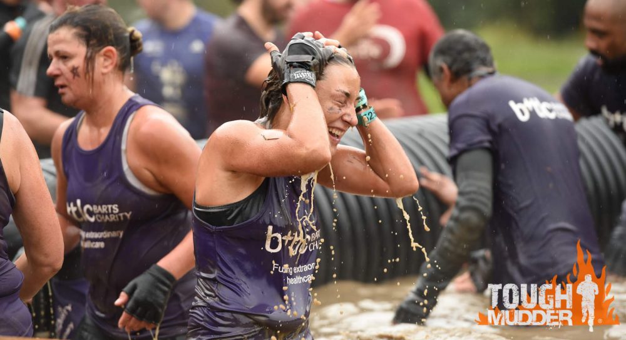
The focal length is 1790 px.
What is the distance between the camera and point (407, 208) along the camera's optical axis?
13.4 m

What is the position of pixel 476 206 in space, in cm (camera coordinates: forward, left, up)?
(980, -89, -20)

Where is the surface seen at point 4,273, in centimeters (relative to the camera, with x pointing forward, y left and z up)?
(679, 117, -39)

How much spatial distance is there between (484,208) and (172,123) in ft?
7.53

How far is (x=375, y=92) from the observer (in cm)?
1591

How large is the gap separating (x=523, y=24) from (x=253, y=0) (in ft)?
111

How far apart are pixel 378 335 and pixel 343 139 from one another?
425 centimetres

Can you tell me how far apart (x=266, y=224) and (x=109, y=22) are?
2.15 metres

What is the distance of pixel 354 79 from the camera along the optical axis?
703 centimetres

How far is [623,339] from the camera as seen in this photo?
32.8ft

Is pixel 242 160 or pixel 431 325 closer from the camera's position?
pixel 242 160

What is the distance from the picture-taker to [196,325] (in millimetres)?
6992

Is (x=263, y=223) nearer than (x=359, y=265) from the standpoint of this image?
Yes

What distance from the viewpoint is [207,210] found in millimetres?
6812

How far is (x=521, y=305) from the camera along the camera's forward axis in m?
10.2

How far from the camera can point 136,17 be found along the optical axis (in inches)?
1248

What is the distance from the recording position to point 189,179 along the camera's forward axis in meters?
8.09

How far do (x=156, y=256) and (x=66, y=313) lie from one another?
1060mm

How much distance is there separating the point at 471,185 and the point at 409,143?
14.6 ft

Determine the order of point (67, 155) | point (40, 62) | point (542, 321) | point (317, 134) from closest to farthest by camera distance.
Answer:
point (317, 134) → point (67, 155) → point (542, 321) → point (40, 62)

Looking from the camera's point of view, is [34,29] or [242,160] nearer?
[242,160]

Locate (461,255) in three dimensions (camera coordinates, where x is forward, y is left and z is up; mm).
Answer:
(9859, -819, -469)

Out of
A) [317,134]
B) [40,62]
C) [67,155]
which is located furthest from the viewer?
[40,62]
